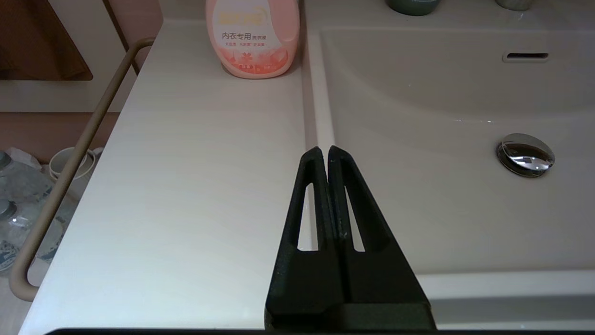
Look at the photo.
> Distance of the pink pump bottle at [252, 36] from the lens (mm)?
394 millimetres
> What's the camera's distance to pixel [146, 18] (mm)?
552 millimetres
> What distance is pixel [168, 305] from the camera at (mm)?
264 millimetres
> What's the camera depth reading for pixel [567, 126] (mm)?
461 millimetres
